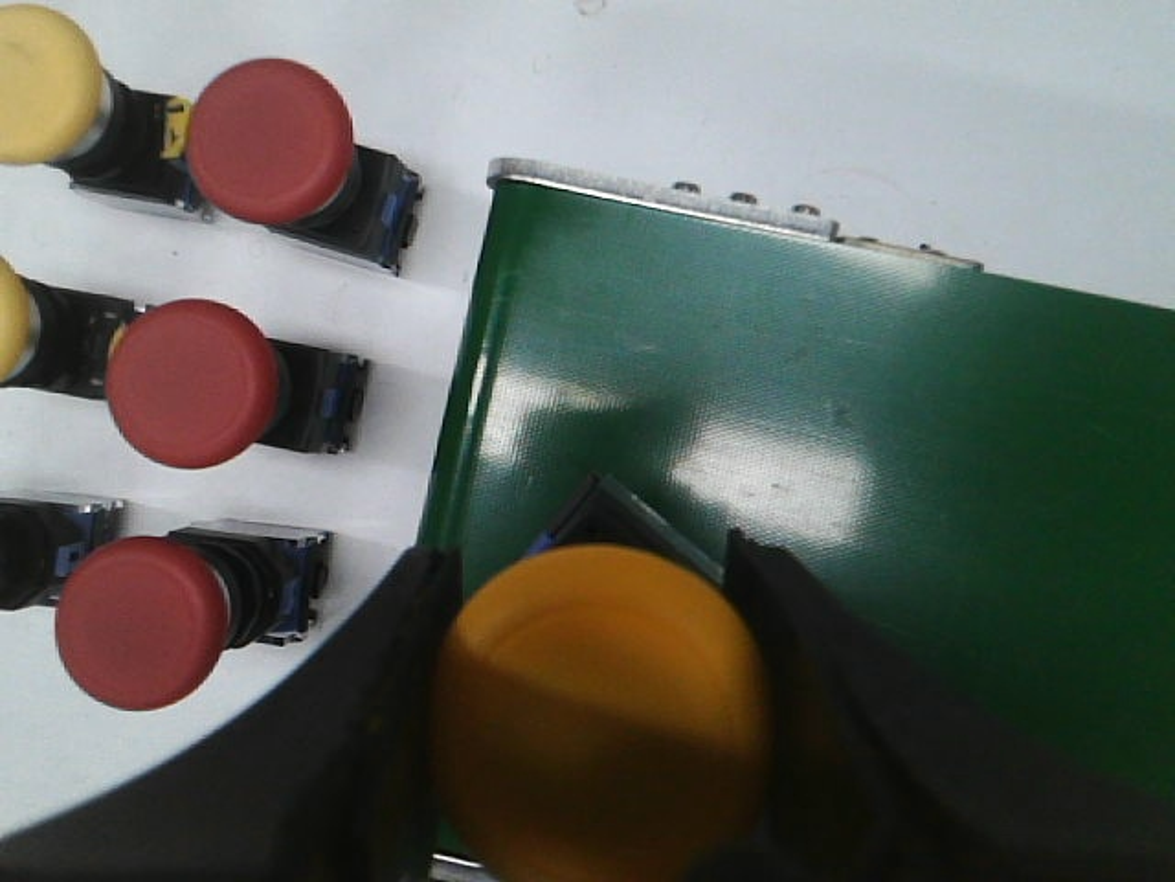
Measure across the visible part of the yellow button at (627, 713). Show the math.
Actual size ≈ 3.8 cm
Edges: (432, 713), (768, 713)
Size in pixels = 768 - 432 = 336 px
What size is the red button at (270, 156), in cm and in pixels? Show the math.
Actual size ≈ 3.6 cm
Edges: (270, 59), (270, 223)
Size in pixels = 223 - 59 = 164 px
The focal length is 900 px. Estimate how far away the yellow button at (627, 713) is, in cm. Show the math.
Distance = focal length · actual size / size in pixels = 900 · 3.8 / 336 = 10.2 cm
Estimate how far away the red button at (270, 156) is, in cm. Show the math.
Distance = focal length · actual size / size in pixels = 900 · 3.6 / 164 = 19.8 cm
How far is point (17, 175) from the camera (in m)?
0.281
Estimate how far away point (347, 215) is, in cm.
23.6
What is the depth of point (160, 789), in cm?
6.7
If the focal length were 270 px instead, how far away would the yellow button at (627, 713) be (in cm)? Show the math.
Distance = focal length · actual size / size in pixels = 270 · 3.8 / 336 = 3.1 cm
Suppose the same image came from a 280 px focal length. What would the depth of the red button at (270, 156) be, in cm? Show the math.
Distance = focal length · actual size / size in pixels = 280 · 3.6 / 164 = 6.1 cm
